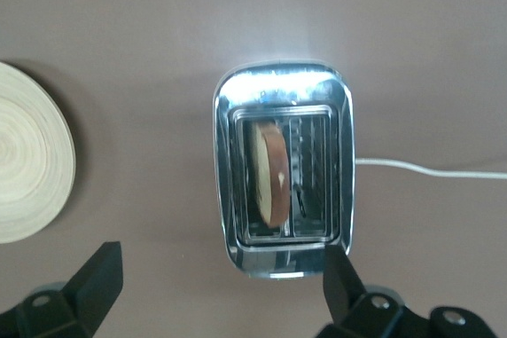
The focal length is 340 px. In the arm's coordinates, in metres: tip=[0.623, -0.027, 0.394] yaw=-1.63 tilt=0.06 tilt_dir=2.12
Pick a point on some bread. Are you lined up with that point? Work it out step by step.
Bread: pixel (271, 176)
Going straight down, the gripper lands at: (247, 152)
Gap right in the picture ≈ 0.026 m
Gap up in the picture ≈ -0.012 m
Picture right, in the arm's axes = (cos(yaw), sin(yaw)) = (cos(-1.63), sin(-1.63)) = (-0.059, -0.998)
Picture up, in the arm's axes = (-sin(yaw), cos(yaw)) = (0.998, -0.059)
Move = gap right × picture right + gap up × picture up = 0.026 × (-0.059, -0.998) + (-0.012) × (0.998, -0.059) = (-0.014, -0.025) m
New position = tip + move = (0.623, -0.027) + (-0.014, -0.025) = (0.609, -0.052) m
Length of the move = √((-0.014)² + (-0.025)²) = 0.029 m
Lined up (within 0.02 m)? 0.029 ≥ 0.02, so no
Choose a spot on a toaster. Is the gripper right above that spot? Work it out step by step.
Toaster: pixel (269, 257)
Going straight down, the gripper lands at: (247, 152)
Gap right in the picture ≈ 0.024 m
Gap up in the picture ≈ -0.124 m
Picture right, in the arm's axes = (cos(yaw), sin(yaw)) = (cos(-1.63), sin(-1.63)) = (-0.059, -0.998)
Picture up, in the arm's axes = (-sin(yaw), cos(yaw)) = (0.998, -0.059)
Move = gap right × picture right + gap up × picture up = 0.024 × (-0.059, -0.998) + (-0.124) × (0.998, -0.059) = (-0.125, -0.017) m
New position = tip + move = (0.623, -0.027) + (-0.125, -0.017) = (0.498, -0.044) m
Length of the move = √((-0.125)² + (-0.017)²) = 0.126 m
Lined up (within 0.02 m)? 0.126 ≥ 0.02, so no
